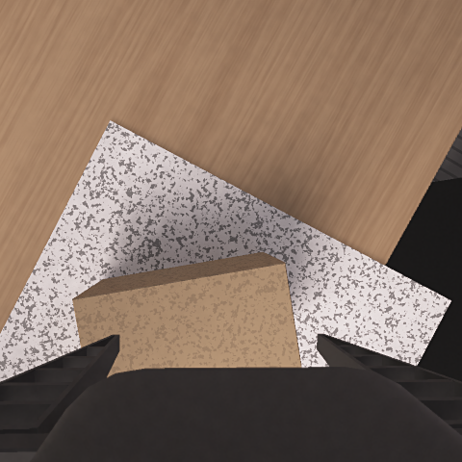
Question: How far do the arm's fingertips sit from the point at [266, 210]?
Answer: 239 mm

Question: How far ahead along the tool axis is the box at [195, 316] from the TCP?
Answer: 123 mm

Question: The box sits on which side of the fingers, left or right?
Answer: Left

